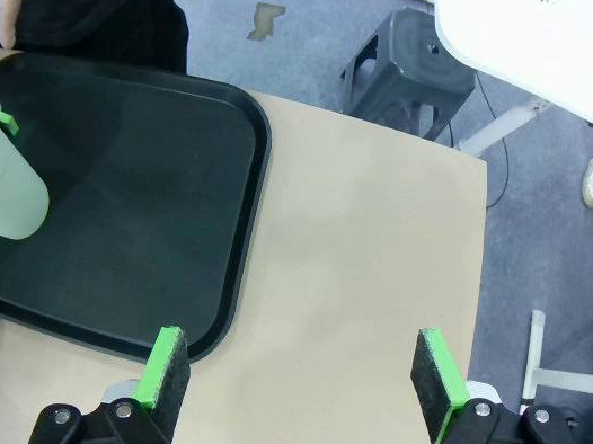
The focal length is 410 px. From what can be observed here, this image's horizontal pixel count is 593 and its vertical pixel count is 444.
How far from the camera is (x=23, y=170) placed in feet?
0.890

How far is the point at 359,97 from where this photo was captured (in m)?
1.178

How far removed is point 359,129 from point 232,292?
20.6cm

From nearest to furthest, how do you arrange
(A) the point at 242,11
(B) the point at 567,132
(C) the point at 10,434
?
(C) the point at 10,434 → (A) the point at 242,11 → (B) the point at 567,132

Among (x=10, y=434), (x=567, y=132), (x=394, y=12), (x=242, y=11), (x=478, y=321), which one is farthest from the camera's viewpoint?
(x=567, y=132)

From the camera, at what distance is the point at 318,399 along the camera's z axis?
0.351 metres

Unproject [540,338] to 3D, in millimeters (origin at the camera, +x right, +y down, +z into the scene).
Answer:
(878, 420, 1249)

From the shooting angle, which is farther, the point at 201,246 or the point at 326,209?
the point at 326,209

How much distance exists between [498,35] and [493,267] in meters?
0.999

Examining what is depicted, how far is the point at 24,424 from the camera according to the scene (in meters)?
0.295

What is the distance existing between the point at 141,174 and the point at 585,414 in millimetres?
1823

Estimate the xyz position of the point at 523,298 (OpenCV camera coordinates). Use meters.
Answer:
(0.813, 0.271, 1.292)

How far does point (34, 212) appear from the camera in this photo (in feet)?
1.020

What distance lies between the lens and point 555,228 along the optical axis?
137.3 centimetres

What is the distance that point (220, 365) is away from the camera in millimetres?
343

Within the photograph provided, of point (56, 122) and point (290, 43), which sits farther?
point (290, 43)

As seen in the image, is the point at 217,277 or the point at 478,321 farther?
the point at 478,321

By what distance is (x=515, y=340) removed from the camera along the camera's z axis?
1.256 m

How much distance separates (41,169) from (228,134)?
0.623 ft

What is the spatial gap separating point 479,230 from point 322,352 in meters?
0.212

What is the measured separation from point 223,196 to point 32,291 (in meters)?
0.205

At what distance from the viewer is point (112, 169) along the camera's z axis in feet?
1.162

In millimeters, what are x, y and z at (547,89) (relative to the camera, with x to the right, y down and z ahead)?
(351, -188, 478)
